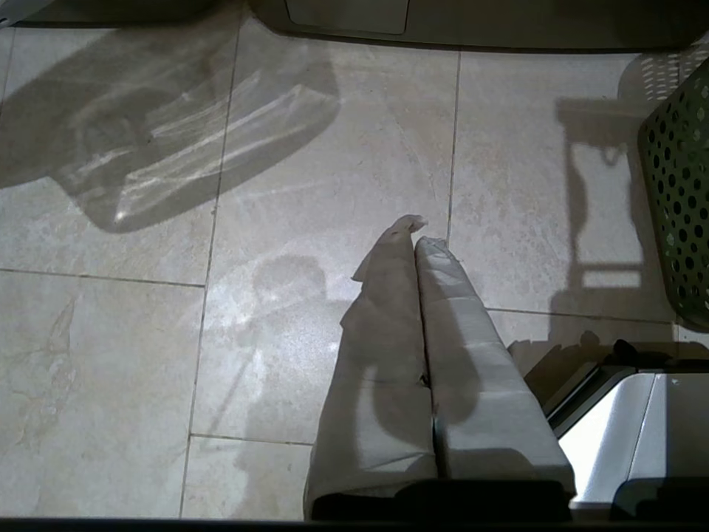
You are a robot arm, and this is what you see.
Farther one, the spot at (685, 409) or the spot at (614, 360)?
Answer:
The spot at (614, 360).
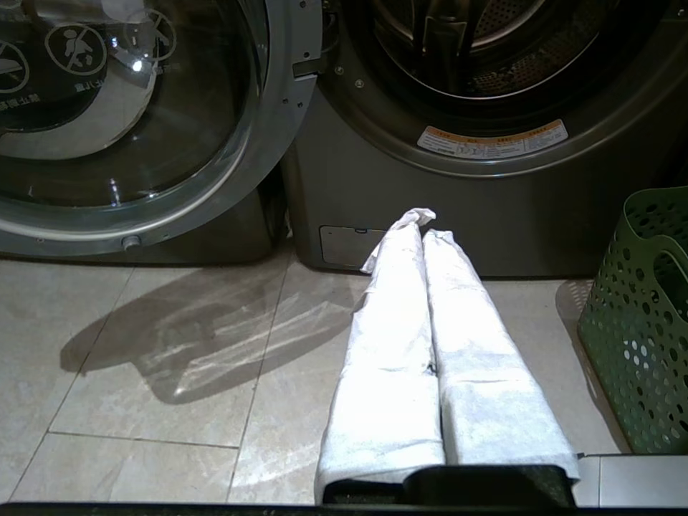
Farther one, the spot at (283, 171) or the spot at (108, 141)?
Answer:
The spot at (283, 171).
